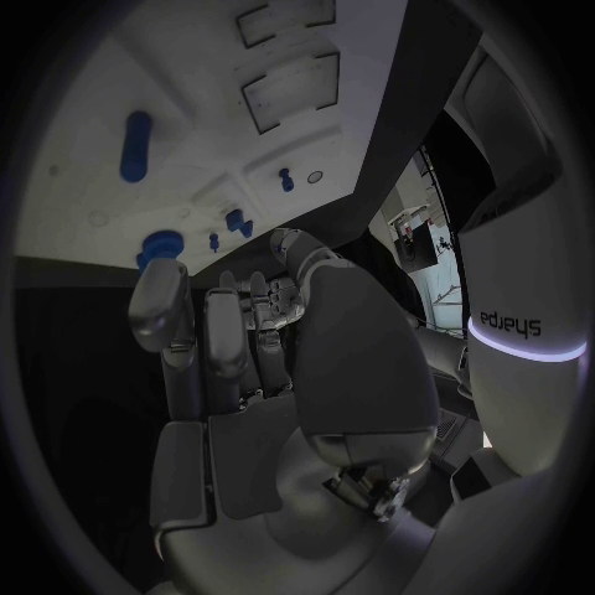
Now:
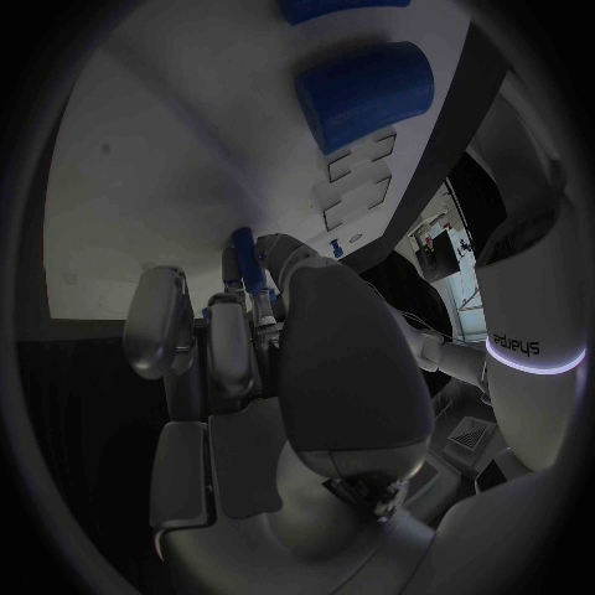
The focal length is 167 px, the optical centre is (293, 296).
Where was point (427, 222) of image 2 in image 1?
[407, 212]
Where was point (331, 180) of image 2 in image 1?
[250, 49]
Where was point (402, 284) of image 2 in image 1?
[378, 269]
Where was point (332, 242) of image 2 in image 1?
[282, 171]
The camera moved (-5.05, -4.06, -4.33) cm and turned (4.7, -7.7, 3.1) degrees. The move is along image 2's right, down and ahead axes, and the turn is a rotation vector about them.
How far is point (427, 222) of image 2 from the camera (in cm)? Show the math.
Same point in image 1: (407, 212)
Lens distortion: too large to triangulate
Depth ≈ 130.7 cm
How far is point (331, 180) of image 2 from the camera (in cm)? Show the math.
Same point in image 1: (250, 49)
Lens distortion: too large to triangulate
Depth ≈ 10.8 cm
